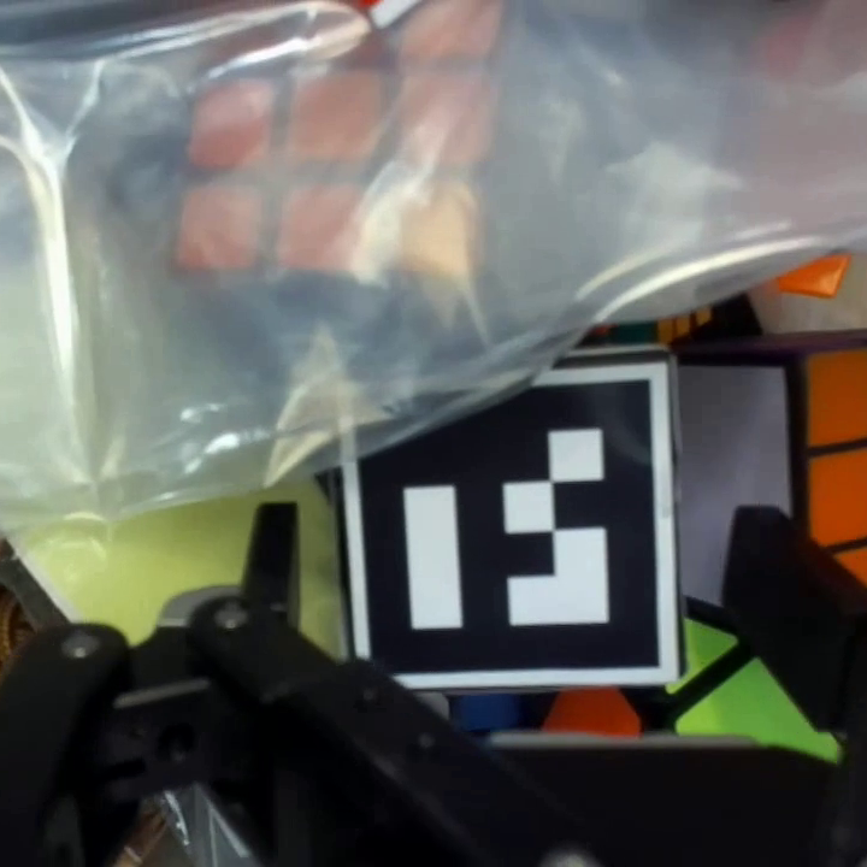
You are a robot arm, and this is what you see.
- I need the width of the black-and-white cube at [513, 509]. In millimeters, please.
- My estimate is 55 mm.
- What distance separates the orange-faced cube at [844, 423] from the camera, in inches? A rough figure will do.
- Looks like 7 in.
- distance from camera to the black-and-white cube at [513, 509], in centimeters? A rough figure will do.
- Its depth is about 15 cm.
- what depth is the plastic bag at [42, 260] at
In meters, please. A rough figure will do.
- Around 0.15 m.
